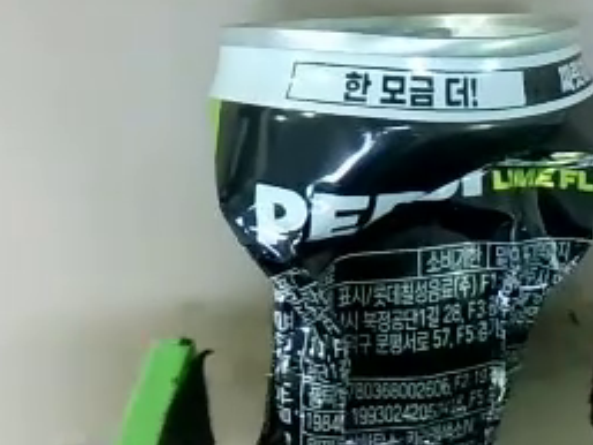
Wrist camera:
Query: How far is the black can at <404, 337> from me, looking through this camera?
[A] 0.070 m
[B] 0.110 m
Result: [B]
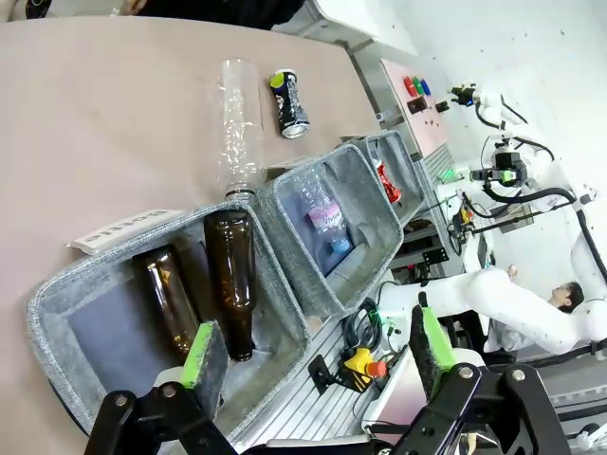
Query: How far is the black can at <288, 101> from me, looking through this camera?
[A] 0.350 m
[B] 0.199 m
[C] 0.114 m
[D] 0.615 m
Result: [D]
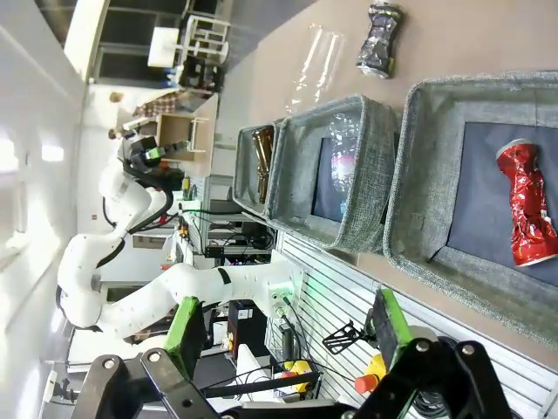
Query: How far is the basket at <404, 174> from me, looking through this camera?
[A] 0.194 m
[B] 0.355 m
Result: [B]
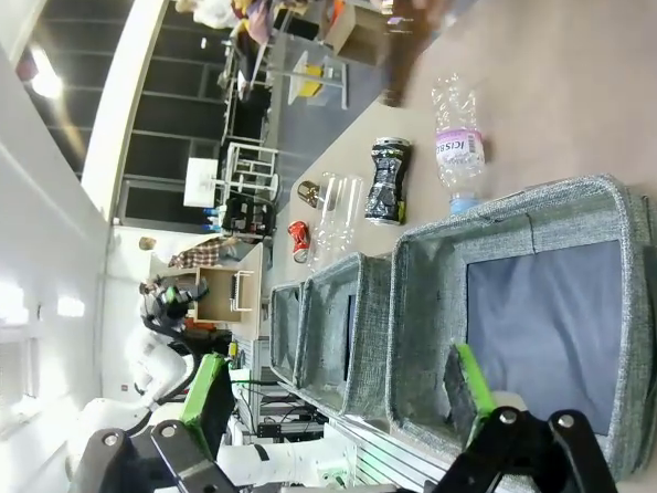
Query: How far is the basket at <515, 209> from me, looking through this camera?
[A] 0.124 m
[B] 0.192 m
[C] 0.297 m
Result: [C]
